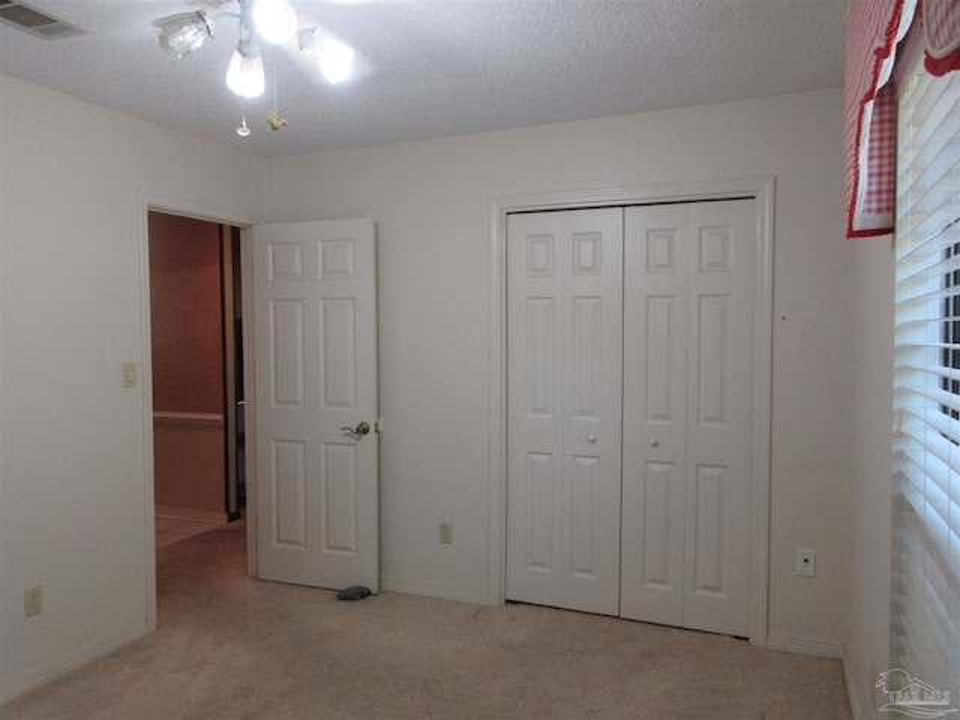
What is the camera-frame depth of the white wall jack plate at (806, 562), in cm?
290.8
